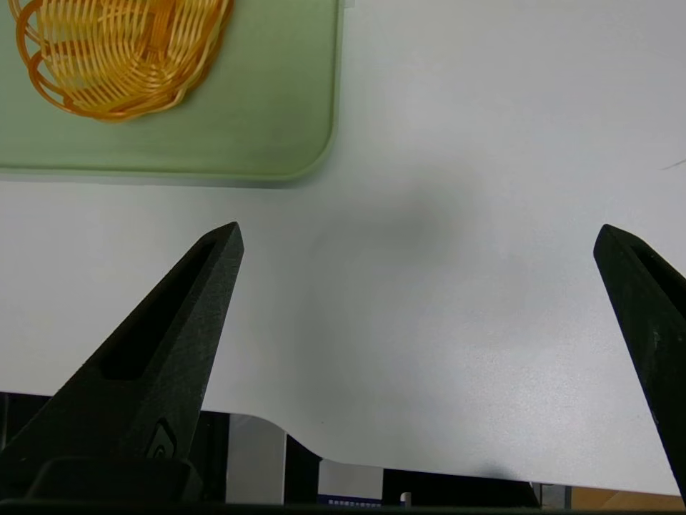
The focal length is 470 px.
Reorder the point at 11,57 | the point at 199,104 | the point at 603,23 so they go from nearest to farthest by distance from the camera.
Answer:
the point at 603,23 → the point at 199,104 → the point at 11,57

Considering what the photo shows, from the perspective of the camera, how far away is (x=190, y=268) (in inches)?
4.08

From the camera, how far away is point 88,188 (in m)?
0.317

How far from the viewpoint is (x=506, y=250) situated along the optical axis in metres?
0.266

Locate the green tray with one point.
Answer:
[259,108]

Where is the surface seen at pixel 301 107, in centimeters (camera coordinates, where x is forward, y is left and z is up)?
(28.9, 2.5, 9.2)

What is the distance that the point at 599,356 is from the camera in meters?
0.255

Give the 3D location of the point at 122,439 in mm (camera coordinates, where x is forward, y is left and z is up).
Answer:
(65, 30, -25)

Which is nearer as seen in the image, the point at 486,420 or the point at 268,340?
the point at 486,420

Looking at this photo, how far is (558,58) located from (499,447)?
231 mm

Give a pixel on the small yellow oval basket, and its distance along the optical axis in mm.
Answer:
(118,50), 291 mm

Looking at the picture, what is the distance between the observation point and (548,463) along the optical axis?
0.260 meters

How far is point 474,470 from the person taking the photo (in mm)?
268

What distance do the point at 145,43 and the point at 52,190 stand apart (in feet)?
0.382

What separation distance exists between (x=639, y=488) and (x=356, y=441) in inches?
6.47

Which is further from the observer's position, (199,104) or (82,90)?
(199,104)

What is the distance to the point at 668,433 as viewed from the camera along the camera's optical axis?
3.14 inches

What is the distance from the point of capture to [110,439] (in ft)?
0.214

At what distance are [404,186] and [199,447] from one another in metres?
0.209
